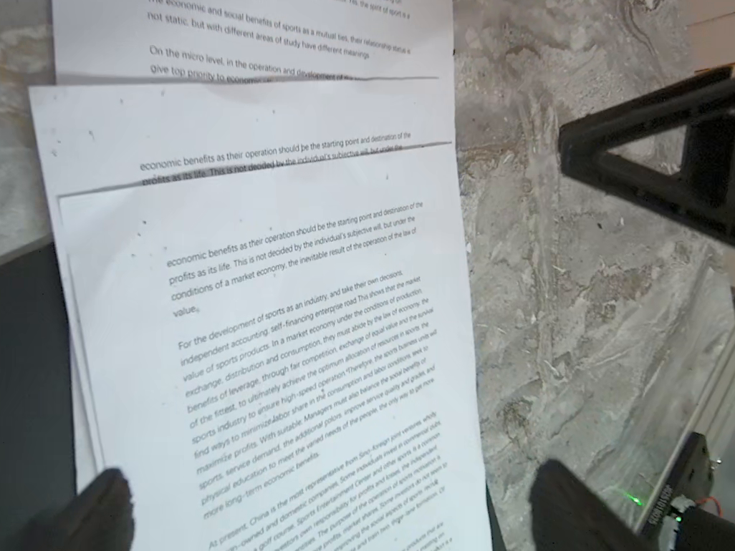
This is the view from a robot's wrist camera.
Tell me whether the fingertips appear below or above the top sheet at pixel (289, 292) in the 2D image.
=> below
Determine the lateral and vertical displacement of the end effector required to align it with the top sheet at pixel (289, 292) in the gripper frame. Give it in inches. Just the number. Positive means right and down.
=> [-0.7, 1.7]
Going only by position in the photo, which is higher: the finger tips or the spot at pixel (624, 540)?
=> the finger tips
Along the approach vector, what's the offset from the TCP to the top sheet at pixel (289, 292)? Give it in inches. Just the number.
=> 5.0
